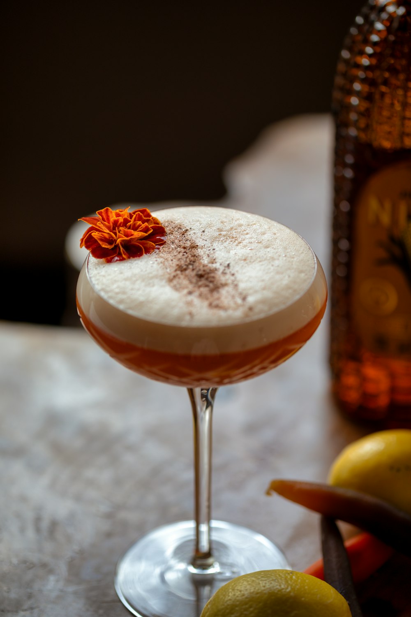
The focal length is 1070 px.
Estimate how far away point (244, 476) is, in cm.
52.1
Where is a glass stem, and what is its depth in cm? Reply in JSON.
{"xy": [203, 474], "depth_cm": 46.0}
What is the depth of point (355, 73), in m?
0.507
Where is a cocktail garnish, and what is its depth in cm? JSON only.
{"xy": [122, 234], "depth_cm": 41.3}
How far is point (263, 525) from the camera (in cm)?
49.4
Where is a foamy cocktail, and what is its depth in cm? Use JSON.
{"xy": [206, 299], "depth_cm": 38.8}
